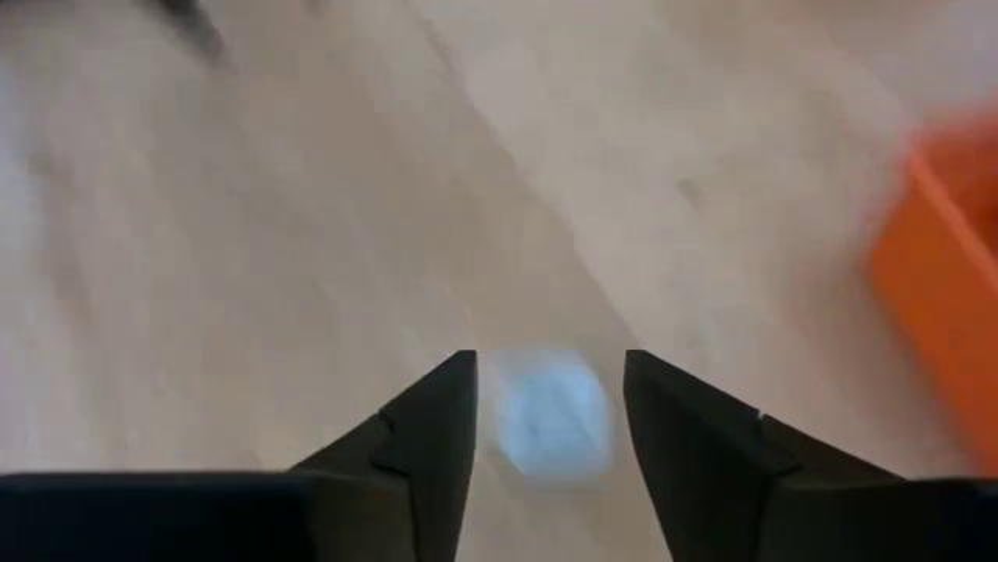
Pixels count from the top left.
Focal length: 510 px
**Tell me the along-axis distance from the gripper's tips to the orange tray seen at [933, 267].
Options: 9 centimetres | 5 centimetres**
5 centimetres

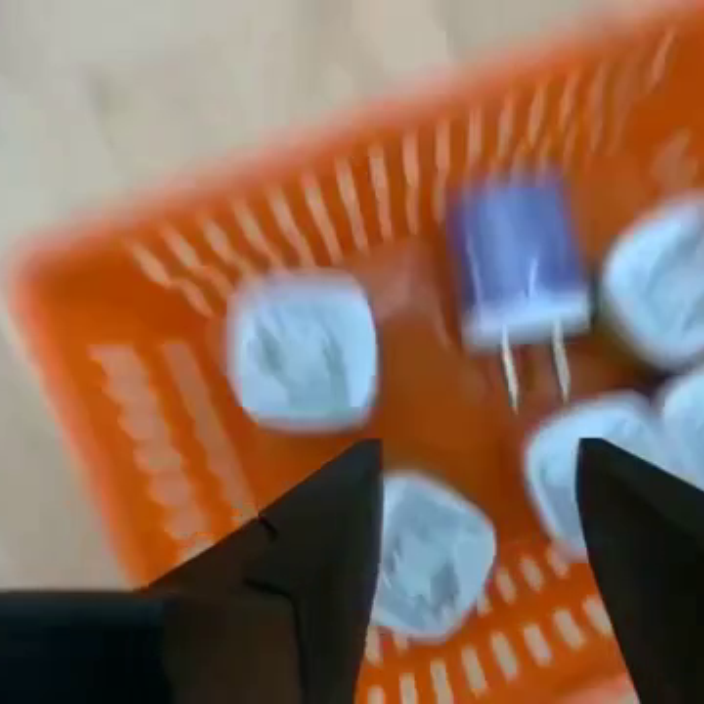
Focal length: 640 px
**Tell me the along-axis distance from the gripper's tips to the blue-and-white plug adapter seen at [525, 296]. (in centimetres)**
4 centimetres

